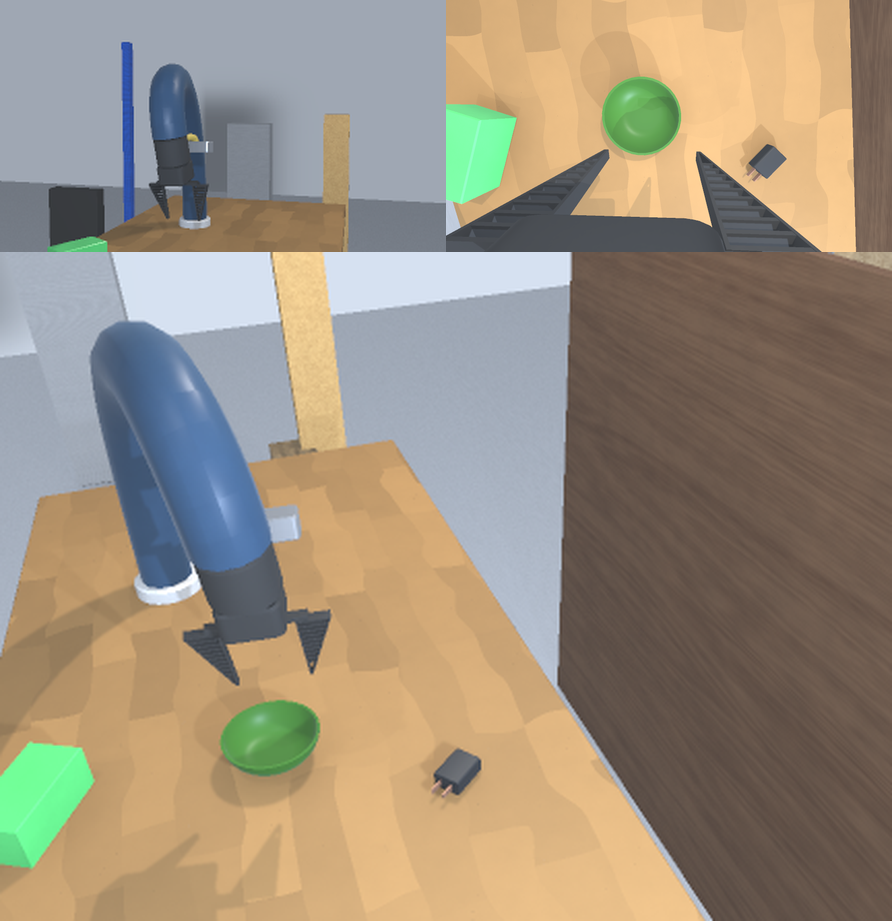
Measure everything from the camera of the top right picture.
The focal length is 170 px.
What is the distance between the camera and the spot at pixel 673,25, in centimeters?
about 23.7 cm
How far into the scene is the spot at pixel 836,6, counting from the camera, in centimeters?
about 24.1 cm
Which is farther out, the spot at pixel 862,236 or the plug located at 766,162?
the spot at pixel 862,236
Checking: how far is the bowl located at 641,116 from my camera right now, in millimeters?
about 245 mm
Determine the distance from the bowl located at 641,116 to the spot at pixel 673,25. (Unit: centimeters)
about 13.6 cm
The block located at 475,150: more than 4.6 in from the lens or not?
yes
